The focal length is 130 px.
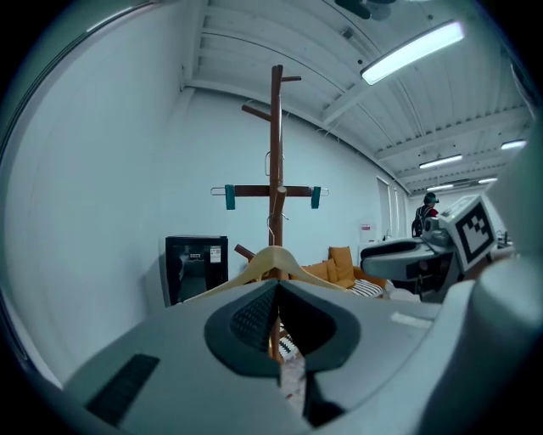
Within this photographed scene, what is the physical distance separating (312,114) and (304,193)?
204.0 cm

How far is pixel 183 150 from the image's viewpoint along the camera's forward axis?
3.398ft

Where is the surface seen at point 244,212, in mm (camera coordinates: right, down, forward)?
(-277, -39, 1248)

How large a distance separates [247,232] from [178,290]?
76.5cm

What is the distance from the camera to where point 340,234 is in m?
1.841

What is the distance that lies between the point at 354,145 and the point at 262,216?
2437 mm

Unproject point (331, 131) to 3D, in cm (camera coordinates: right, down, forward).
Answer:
(100.4, -146.9, 184.7)

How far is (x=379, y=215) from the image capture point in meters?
2.600

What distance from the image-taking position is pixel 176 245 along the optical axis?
0.652 meters

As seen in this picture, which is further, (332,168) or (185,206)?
(332,168)

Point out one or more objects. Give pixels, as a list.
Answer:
- hanger [270, 262]

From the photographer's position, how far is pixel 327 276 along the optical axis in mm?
1411

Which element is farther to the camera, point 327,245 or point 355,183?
point 355,183

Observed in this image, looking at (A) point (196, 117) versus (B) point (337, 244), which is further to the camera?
(B) point (337, 244)

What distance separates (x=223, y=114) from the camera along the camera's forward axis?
1234mm

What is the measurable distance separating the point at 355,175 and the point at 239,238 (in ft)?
8.057

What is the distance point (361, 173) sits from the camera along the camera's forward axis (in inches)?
92.39

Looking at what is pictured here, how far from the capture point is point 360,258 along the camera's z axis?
1.989m
